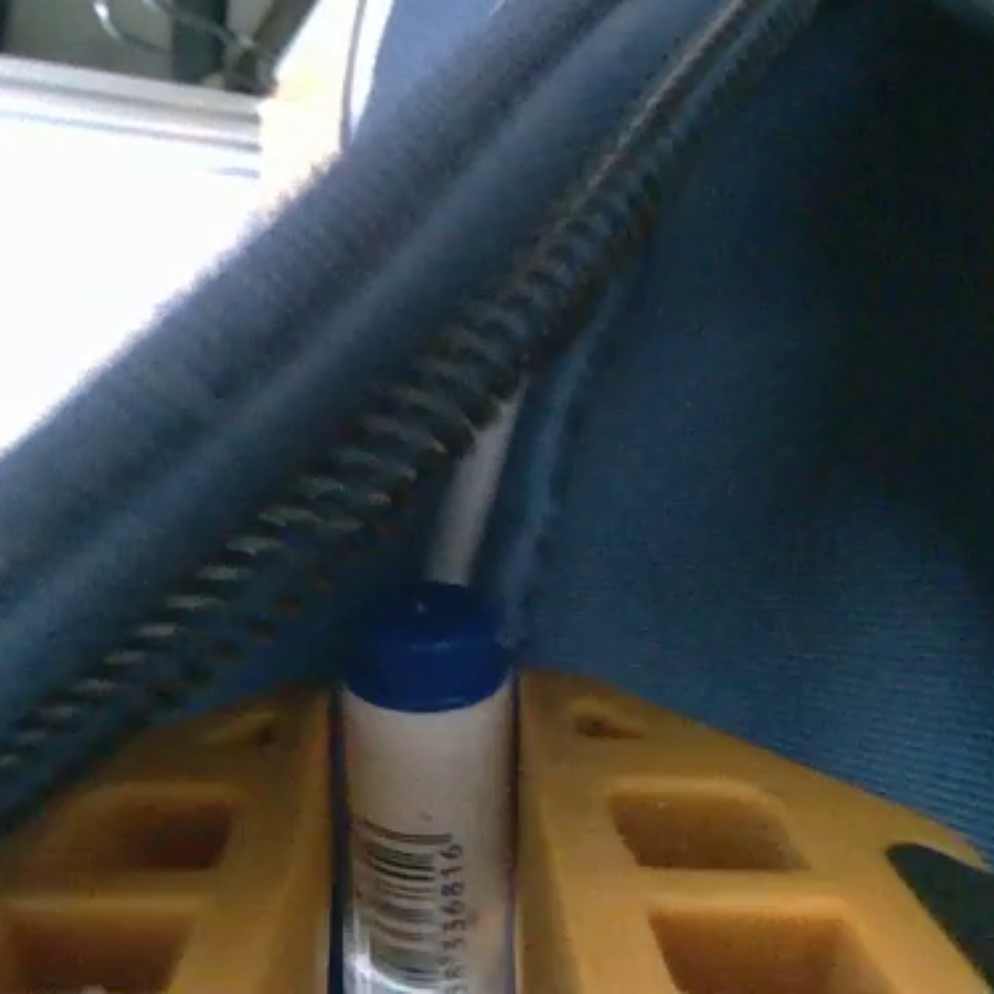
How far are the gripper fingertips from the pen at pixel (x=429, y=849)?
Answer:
1.5 cm
